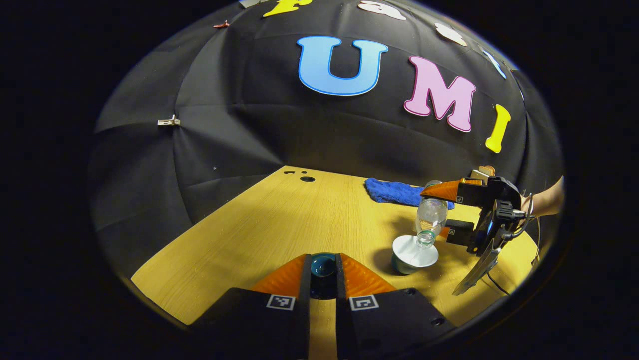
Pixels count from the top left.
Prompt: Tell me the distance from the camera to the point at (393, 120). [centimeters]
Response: Roughly 50.3 centimeters.

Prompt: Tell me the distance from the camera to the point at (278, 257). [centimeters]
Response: Roughly 21.2 centimeters.

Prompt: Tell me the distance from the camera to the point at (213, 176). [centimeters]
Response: Roughly 55.9 centimeters.

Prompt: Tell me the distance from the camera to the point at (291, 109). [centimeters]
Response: Roughly 53.2 centimeters.

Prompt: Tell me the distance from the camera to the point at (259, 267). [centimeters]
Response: Roughly 18.4 centimeters.

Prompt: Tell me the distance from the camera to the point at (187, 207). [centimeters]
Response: Roughly 46.7 centimeters.

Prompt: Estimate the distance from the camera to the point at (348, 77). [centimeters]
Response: Depth: 43.3 centimeters.

